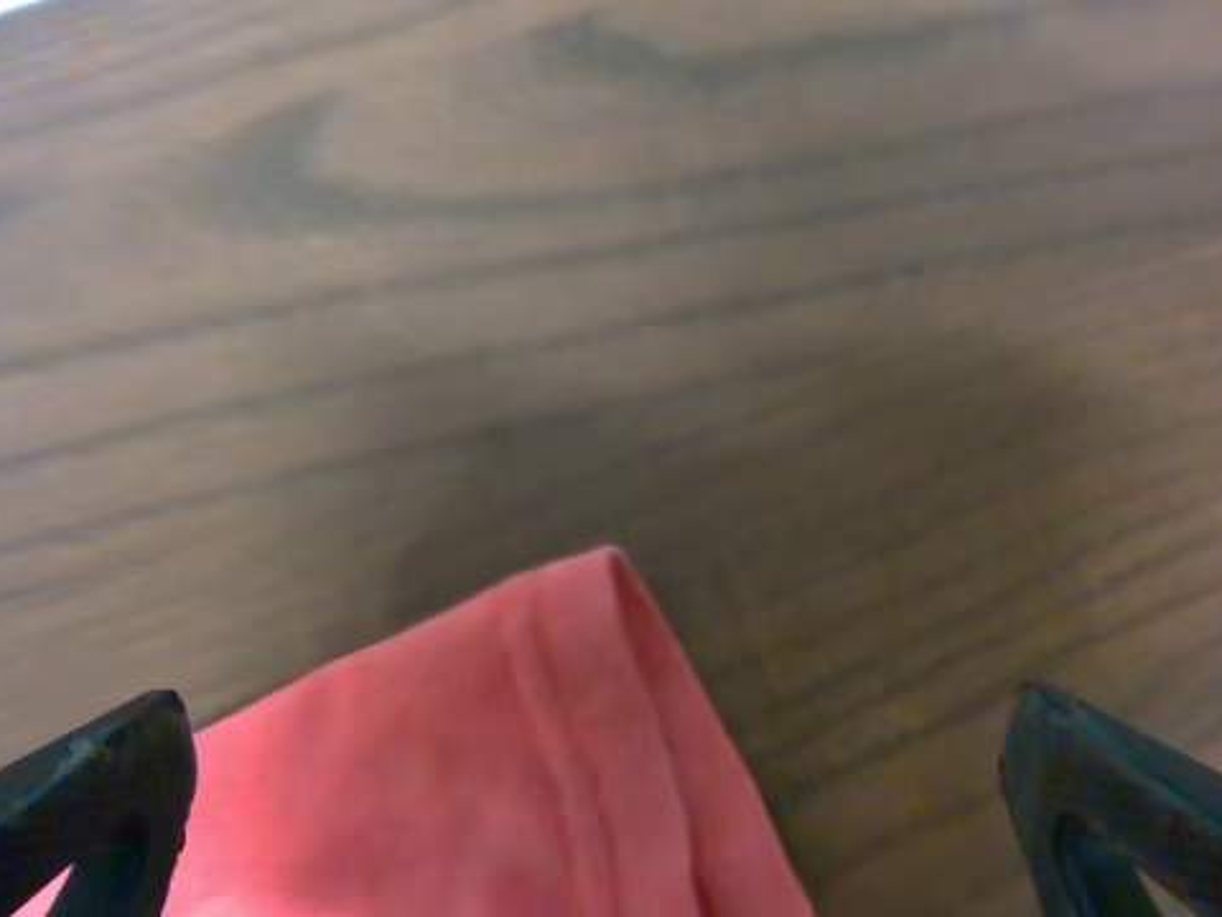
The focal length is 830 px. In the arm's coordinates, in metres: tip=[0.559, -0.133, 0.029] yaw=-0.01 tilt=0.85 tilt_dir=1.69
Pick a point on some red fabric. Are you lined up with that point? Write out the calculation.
Red fabric: pixel (487, 773)
Going straight down, the gripper lands at: (623, 772)
Gap right in the image ≈ -0.021 m
Gap up in the image ≈ 0.000 m
Image right, in the arm's axes = (cos(yaw), sin(yaw)) = (cos(-0.01), sin(-0.01)) = (1.000, -0.010)
Image up, in the arm's axes = (-sin(yaw), cos(yaw)) = (0.010, 1.000)
Move = gap right × image right + gap up × image up = -0.021 × (1.000, -0.010) + 0.000 × (0.010, 1.000) = (-0.021, 0.000) m
New position = tip + move = (0.559, -0.133) + (-0.021, 0.000) = (0.538, -0.133) m
Length of the move = √((-0.021)² + 0.000²) = 0.021 m
Lined up (within 0.02 m)? 0.021 ≥ 0.02, so no
